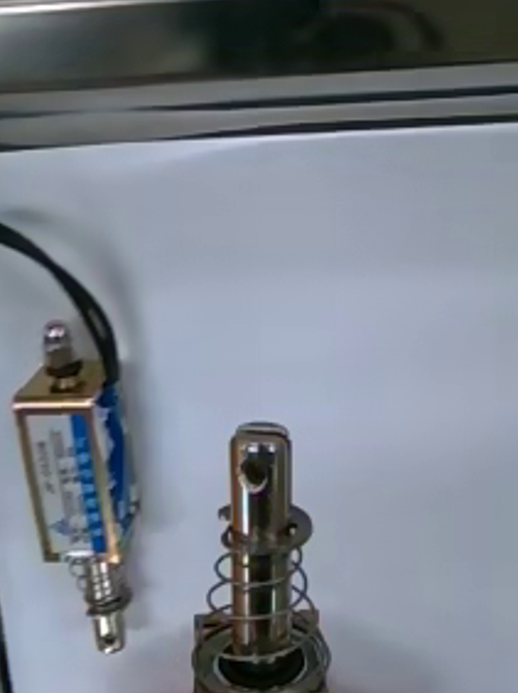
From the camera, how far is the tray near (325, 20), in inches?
Approx. 4.6 inches
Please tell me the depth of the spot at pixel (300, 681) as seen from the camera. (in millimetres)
Approx. 98 millimetres
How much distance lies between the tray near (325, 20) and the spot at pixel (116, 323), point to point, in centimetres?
Approx. 6.5 centimetres
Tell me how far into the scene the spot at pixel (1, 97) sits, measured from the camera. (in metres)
Approx. 0.122 metres
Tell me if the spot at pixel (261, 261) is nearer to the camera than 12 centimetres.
No
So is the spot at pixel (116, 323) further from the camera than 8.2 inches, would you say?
No
